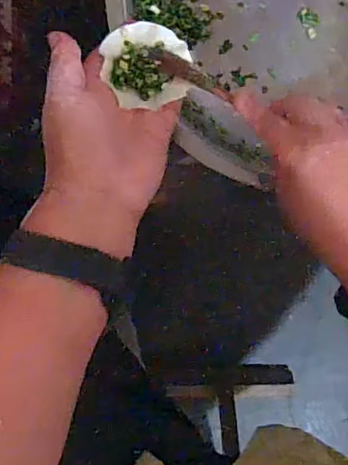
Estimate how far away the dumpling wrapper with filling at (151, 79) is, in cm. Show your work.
Endpoints: (99, 53), (190, 53)
Physical span ≈ 7.0 cm
Apparent span = 190 − 99 = 91 px
Focal length ≈ 510 px
Distance = focal length × physical span / apparent span = 510 × 7.0 / 91 = 39.2 cm
